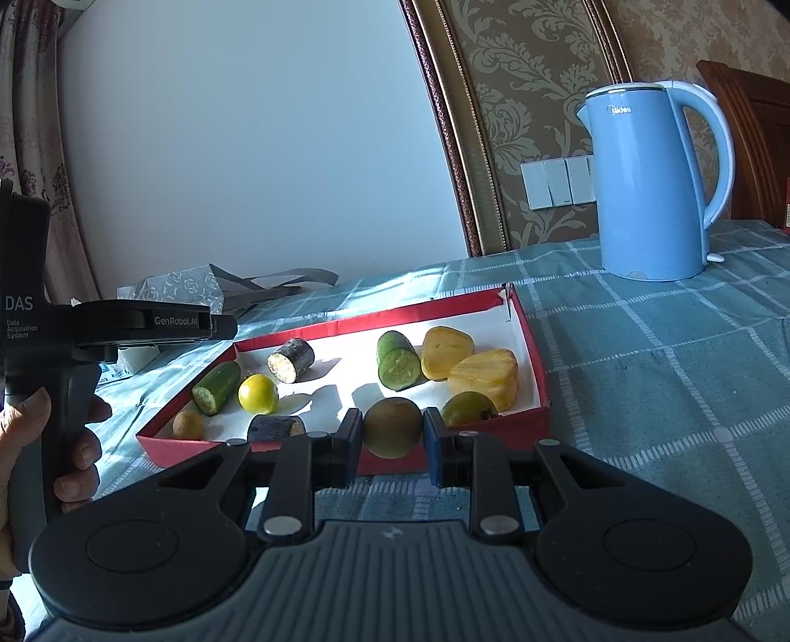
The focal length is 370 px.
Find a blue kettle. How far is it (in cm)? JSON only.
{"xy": [652, 183], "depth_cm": 31.2}
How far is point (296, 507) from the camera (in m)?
0.062
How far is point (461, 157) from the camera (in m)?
0.611
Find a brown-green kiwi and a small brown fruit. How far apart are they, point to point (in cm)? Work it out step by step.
Brown-green kiwi: pixel (394, 427), depth: about 12.7 cm
Small brown fruit: pixel (188, 425), depth: about 27.5 cm
Offset across the image: about 18.2 cm
Depth offset = 27.5 - 12.7 = 14.8 cm
Distance = sqrt(offset across the image^2 + depth offset^2) = sqrt(18.2^2 + 14.8^2) = 23.5 cm
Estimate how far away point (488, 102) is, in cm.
56.9
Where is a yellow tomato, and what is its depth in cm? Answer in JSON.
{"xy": [258, 394], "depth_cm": 28.7}
